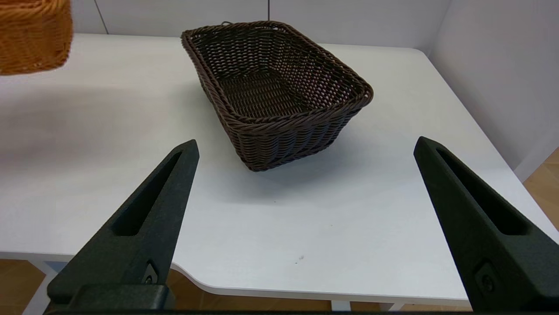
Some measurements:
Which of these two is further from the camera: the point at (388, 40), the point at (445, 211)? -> the point at (388, 40)
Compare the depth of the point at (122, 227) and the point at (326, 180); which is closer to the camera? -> the point at (122, 227)
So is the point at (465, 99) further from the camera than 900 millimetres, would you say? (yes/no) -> no
